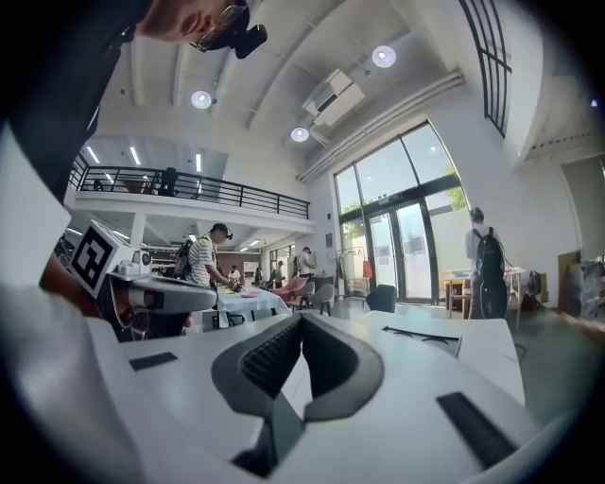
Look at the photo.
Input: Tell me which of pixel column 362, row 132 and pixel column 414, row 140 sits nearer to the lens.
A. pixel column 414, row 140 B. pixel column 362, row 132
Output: A.
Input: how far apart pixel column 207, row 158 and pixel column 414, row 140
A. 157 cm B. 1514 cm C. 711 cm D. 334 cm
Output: C.
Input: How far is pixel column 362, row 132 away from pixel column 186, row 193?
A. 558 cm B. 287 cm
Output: A.
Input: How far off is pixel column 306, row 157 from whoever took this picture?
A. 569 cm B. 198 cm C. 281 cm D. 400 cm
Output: A.
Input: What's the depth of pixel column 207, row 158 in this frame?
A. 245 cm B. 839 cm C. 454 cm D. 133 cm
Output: C.
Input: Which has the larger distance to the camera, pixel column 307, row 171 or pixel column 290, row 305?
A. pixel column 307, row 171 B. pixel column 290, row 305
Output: A.
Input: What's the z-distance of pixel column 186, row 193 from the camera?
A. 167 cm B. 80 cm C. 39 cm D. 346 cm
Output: D.
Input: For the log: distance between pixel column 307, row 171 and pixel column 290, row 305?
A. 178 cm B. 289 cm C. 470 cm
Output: C.
